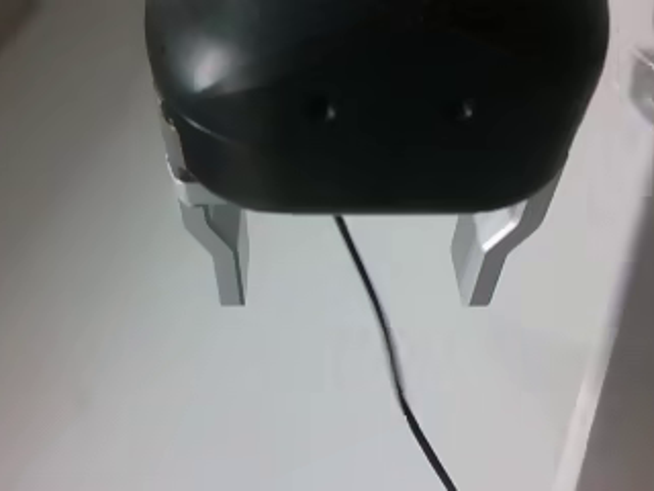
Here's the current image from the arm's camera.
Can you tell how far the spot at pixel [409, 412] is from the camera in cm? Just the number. 35.4
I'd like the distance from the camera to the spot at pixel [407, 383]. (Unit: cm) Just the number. 36.0
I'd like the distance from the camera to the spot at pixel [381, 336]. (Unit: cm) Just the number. 38.7
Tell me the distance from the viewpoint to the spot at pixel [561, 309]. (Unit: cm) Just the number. 36.2
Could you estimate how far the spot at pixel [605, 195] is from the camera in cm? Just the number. 40.2
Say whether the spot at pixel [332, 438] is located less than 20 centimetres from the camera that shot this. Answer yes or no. no
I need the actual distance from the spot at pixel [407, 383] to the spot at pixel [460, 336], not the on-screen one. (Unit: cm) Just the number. 4.2
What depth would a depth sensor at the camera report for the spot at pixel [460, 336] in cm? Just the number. 36.8
